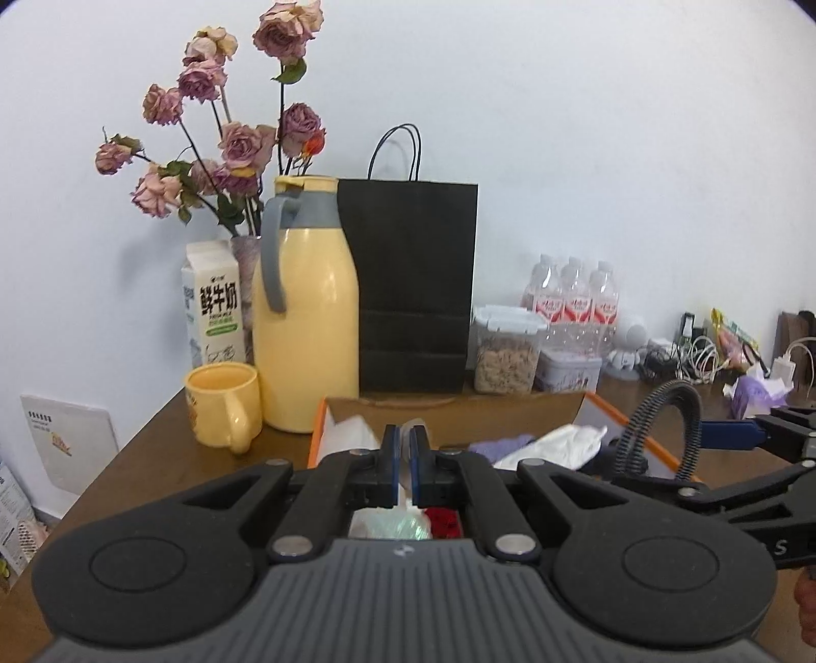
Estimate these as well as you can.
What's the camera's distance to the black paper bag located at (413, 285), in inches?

Approximately 22.5 inches

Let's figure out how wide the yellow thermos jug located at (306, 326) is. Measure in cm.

Approximately 13.3 centimetres

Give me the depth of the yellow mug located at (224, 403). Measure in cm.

Approximately 39.1 centimetres

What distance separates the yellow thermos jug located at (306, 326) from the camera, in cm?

Approximately 43.1 centimetres

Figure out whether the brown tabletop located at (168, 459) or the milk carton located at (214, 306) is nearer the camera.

The brown tabletop

